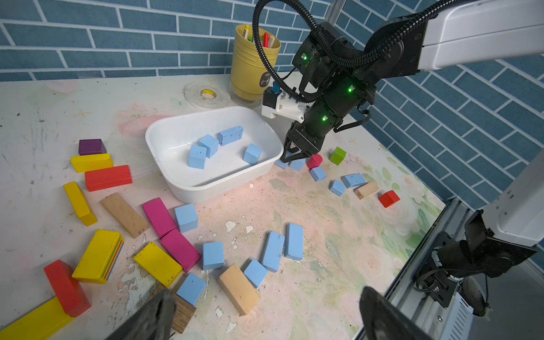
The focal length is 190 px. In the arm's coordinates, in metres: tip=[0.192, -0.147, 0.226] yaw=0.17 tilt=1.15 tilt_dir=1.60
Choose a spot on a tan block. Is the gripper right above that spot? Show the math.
Tan block: pixel (240, 292)
Where the gripper would land: (218, 322)
Gap right in the picture: about 0.023 m
Gap up in the picture: about 0.030 m
Picture right, in the arm's axes = (cos(yaw), sin(yaw)) = (cos(0.17), sin(0.17)) = (0.986, 0.169)
Picture up, in the arm's axes = (-sin(yaw), cos(yaw)) = (-0.169, 0.986)
Move = gap right * picture right + gap up * picture up = 0.023 * (0.986, 0.169) + 0.030 * (-0.169, 0.986) = (0.018, 0.033) m
Target = tip + move = (0.192, -0.147) + (0.018, 0.033) = (0.210, -0.114) m
Distance to move = sqrt(0.018^2 + 0.033^2) = 0.038 m
Lined up (within 0.02 m)? 0.038 >= 0.02, so no
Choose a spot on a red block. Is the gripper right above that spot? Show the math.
Red block: pixel (67, 287)
Where the gripper would land: (218, 322)
Gap right in the picture: about -0.176 m
Gap up in the picture: about 0.025 m
Picture right, in the arm's axes = (cos(yaw), sin(yaw)) = (cos(0.17), sin(0.17)) = (0.986, 0.169)
Picture up, in the arm's axes = (-sin(yaw), cos(yaw)) = (-0.169, 0.986)
Move = gap right * picture right + gap up * picture up = -0.176 * (0.986, 0.169) + 0.025 * (-0.169, 0.986) = (-0.178, -0.005) m
Target = tip + move = (0.192, -0.147) + (-0.178, -0.005) = (0.014, -0.152) m
Distance to move = sqrt((-0.178)^2 + (-0.005)^2) = 0.178 m
Lined up (within 0.02 m)? 0.178 >= 0.02, so no
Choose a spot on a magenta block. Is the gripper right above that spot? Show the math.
Magenta block: pixel (161, 220)
Where the gripper would land: (218, 322)
Gap right in the picture: about -0.107 m
Gap up in the picture: about 0.120 m
Picture right, in the arm's axes = (cos(yaw), sin(yaw)) = (cos(0.17), sin(0.17)) = (0.986, 0.169)
Picture up, in the arm's axes = (-sin(yaw), cos(yaw)) = (-0.169, 0.986)
Move = gap right * picture right + gap up * picture up = -0.107 * (0.986, 0.169) + 0.120 * (-0.169, 0.986) = (-0.126, 0.100) m
Target = tip + move = (0.192, -0.147) + (-0.126, 0.100) = (0.066, -0.047) m
Distance to move = sqrt((-0.126)^2 + 0.100^2) = 0.161 m
Lined up (within 0.02 m)? 0.161 >= 0.02, so no
